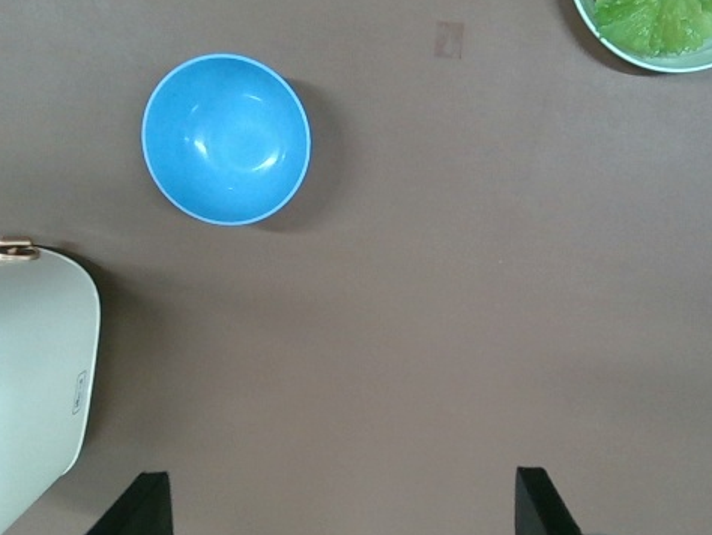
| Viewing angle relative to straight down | 13 degrees |
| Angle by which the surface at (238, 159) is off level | 5 degrees |
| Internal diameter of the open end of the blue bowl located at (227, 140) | 127 mm |
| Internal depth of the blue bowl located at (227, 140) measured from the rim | 45 mm |
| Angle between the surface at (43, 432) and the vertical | 2 degrees |
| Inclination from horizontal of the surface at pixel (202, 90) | 57 degrees |
